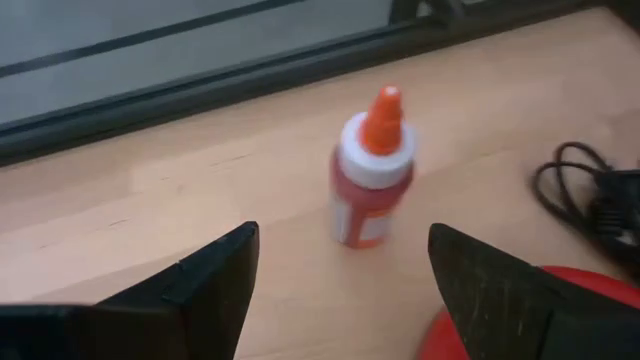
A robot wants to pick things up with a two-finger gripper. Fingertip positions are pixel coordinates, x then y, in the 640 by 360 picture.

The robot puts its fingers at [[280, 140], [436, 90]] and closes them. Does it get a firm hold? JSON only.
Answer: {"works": false, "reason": "slips"}

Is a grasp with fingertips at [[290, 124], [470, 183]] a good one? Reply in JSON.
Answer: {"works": true}

